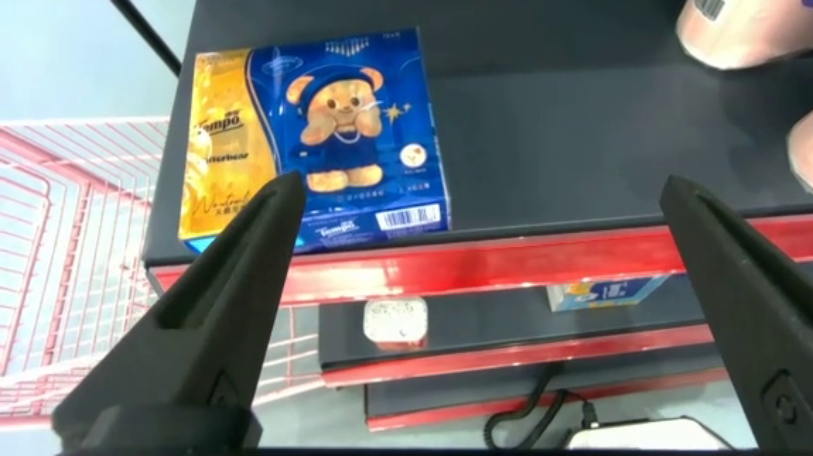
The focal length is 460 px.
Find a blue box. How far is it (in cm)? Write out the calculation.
Position in the image: (313, 109)
Opposite edges: (186, 161), (435, 131)
Apparent size = √((435 - 186)² + (161 - 131)²) = 251 px
Actual size ≈ 15.3 cm
Depth = focal length · actual size / apparent size = 460 · 15.3 / 251 = 28.0 cm
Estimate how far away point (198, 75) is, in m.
0.306
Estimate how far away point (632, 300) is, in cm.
67.7
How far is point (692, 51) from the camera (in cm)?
36.4
